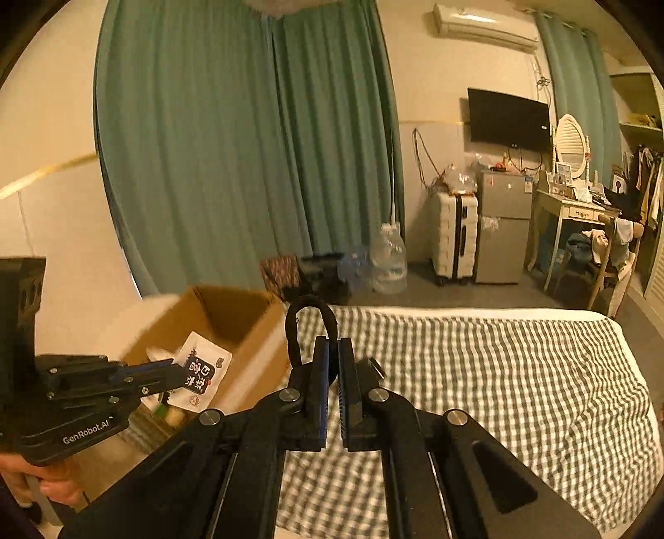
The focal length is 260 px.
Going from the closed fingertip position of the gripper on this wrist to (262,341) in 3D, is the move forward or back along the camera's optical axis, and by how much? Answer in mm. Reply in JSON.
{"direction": "forward", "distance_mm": 219}

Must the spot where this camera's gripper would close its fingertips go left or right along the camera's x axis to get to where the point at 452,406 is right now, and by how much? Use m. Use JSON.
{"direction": "right", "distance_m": 0.184}

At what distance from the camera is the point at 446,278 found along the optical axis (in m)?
1.69

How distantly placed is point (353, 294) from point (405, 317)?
1.21m

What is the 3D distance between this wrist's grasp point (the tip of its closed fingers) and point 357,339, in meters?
0.36

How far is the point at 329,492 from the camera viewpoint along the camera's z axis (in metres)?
0.24

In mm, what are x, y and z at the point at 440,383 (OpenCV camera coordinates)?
(178, 173, 371)

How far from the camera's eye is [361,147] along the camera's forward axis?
1.79 meters

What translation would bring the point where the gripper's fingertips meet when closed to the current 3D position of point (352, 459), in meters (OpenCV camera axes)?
(0.028, 0.209, 0.156)

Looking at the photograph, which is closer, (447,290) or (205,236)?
(205,236)

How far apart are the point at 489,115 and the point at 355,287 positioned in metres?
1.62

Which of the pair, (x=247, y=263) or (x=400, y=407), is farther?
(x=247, y=263)

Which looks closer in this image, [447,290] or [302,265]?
[447,290]

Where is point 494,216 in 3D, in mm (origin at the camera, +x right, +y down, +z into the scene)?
(1039, -397, 1363)

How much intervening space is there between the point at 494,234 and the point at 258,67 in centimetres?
205.5

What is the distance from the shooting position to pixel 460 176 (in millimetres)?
1416

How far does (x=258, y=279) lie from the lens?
1.57 m

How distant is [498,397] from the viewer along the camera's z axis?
315 mm

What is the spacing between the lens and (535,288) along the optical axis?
144.6 centimetres

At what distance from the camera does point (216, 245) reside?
1212 millimetres

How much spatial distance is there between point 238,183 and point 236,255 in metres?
0.42

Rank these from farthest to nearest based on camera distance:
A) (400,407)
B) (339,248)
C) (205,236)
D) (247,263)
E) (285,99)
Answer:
(339,248) → (285,99) → (247,263) → (205,236) → (400,407)

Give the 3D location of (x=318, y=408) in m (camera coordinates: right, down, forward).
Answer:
(-0.004, 0.041, 0.074)

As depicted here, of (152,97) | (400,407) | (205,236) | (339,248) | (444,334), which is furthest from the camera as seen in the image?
(339,248)

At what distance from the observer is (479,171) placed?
140.5cm

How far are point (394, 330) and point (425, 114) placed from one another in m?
1.76

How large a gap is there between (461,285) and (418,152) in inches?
40.39
